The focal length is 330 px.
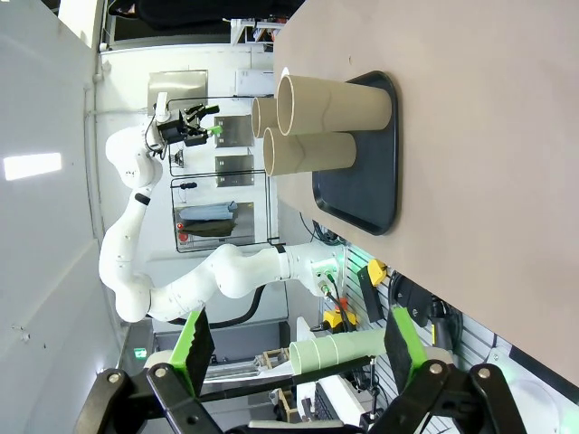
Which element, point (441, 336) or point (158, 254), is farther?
point (158, 254)

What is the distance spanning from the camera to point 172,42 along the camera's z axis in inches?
152.22

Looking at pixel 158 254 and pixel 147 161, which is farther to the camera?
pixel 158 254

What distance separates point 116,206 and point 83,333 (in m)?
1.750

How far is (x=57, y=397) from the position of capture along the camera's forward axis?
7.398 feet

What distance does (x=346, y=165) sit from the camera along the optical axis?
23.25 inches

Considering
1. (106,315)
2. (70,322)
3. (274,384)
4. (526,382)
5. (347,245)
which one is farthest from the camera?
(106,315)

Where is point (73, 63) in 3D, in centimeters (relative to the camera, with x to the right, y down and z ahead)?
(-263.9, -195.4, 303.1)

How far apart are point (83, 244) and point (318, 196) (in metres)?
3.829

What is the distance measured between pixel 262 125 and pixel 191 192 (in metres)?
3.721

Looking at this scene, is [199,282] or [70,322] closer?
[199,282]

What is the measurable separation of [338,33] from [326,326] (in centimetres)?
80.2

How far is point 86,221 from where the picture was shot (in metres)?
3.647

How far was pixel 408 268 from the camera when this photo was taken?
0.460m

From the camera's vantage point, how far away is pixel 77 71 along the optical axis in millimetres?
3164

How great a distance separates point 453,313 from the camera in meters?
0.535

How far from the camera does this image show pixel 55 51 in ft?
8.312

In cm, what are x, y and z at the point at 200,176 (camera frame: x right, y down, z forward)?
(-117.9, -62.1, 414.5)

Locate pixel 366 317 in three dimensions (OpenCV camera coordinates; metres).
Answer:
(0.215, 0.265, 0.894)

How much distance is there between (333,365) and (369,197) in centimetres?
40.3

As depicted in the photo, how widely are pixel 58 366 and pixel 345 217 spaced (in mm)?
3306

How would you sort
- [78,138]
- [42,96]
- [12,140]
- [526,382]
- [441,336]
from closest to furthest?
[526,382], [441,336], [12,140], [42,96], [78,138]

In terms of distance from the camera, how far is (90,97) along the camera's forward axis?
360.1cm
